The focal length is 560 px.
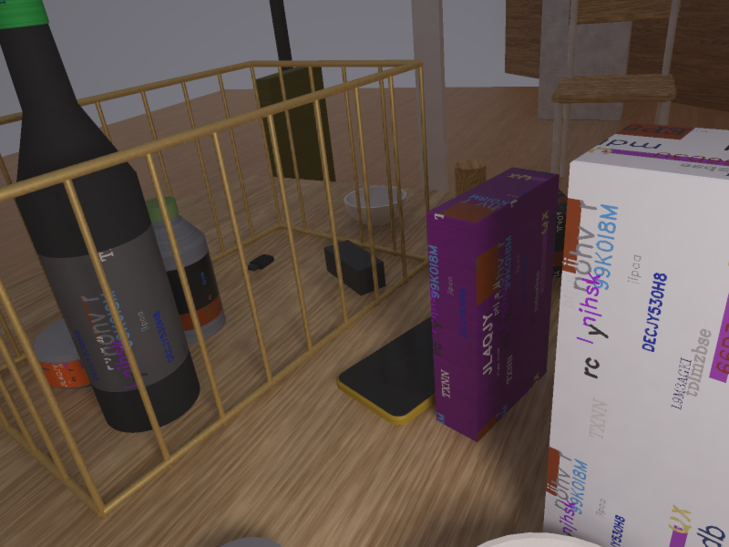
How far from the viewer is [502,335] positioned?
1.210ft

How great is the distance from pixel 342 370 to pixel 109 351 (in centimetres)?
18.0

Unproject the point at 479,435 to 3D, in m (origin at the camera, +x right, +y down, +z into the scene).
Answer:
(0.079, 0.111, 0.384)

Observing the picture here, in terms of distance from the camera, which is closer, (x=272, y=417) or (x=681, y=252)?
(x=681, y=252)

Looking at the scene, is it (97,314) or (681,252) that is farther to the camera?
(97,314)

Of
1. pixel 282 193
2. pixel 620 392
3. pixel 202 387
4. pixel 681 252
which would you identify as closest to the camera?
pixel 681 252

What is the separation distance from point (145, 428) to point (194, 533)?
11.4 cm

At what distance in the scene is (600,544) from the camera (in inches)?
10.85

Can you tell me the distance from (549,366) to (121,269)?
32.9 centimetres

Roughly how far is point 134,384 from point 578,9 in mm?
2532

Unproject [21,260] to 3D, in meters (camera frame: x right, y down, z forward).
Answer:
(-1.503, -0.058, 2.448)

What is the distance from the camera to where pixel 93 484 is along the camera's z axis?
0.35 m

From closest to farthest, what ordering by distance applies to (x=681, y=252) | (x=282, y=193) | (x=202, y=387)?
(x=681, y=252), (x=282, y=193), (x=202, y=387)

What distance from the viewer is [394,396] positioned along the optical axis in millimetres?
424

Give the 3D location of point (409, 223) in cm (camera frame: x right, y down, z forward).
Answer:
(5.9, -6.5, 73.5)

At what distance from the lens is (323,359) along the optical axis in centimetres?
48.8

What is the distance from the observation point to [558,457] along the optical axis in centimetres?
27.1

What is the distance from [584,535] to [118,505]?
0.28 meters

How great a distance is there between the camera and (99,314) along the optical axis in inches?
14.92

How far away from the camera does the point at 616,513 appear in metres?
0.26

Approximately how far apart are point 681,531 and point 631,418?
56mm

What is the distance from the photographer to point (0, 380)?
0.38 m

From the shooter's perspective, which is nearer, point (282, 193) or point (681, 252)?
point (681, 252)
